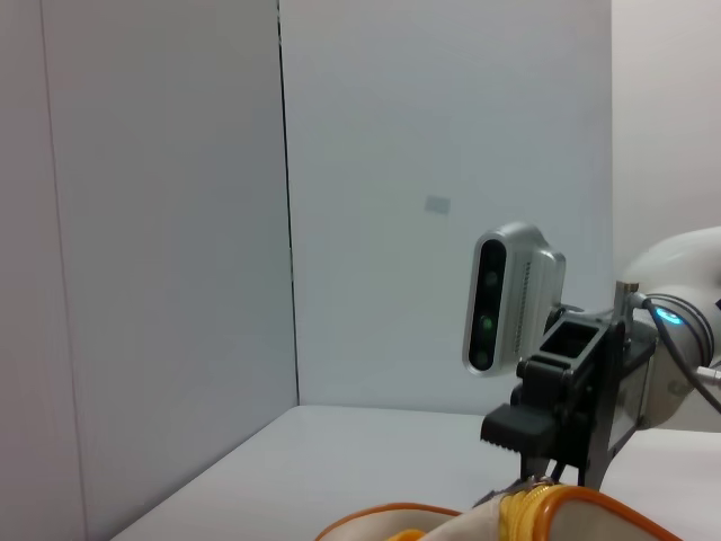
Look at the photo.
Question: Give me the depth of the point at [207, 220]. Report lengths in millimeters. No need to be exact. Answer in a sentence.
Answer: The point at [207, 220] sits about 759 millimeters away.

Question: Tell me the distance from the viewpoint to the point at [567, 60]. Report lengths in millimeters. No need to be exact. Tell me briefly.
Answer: Maybe 809 millimeters.

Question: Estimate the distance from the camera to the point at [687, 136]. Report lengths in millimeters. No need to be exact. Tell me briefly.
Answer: Around 1484 millimeters.

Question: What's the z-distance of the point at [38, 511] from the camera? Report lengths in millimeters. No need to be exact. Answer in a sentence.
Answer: The depth is 527 millimeters.

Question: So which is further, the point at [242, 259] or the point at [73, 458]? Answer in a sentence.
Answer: It would be the point at [242, 259].

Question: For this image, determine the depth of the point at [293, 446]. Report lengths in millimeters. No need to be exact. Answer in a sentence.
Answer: It's roughly 793 millimeters from the lens.

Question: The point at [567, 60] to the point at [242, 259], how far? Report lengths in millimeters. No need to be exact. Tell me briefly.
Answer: About 449 millimeters, straight-line.

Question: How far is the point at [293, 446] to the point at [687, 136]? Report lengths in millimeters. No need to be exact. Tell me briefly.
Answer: 1156 millimeters or so.

